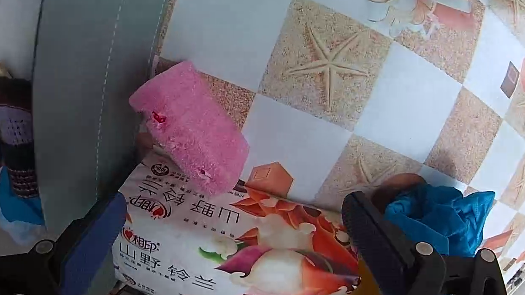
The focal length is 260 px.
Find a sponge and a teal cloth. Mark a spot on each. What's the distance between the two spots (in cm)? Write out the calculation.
Sponge: at (186, 120), depth ≈ 12.2 cm
Teal cloth: at (437, 216), depth ≈ 11.9 cm
Gap in the image plane ≈ 16.4 cm
Depth gap = 12.2 - 11.9 = 0.3 cm
Straight-line distance = √(gap in the image plane² + depth gap²) = √(16.4² + 0.3²) = 16.4 cm
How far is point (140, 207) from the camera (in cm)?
13.0
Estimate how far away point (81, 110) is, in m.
0.099
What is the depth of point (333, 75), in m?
0.143
